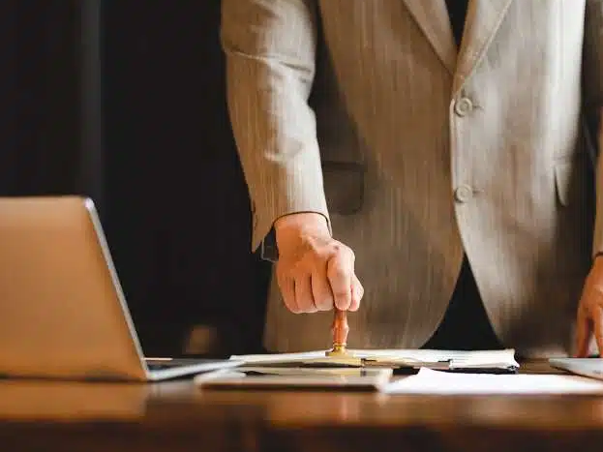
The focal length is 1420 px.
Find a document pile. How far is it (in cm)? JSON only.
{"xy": [394, 359], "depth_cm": 154.0}
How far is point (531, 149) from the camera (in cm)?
198.3
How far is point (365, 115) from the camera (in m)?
2.00
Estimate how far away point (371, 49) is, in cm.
197.8
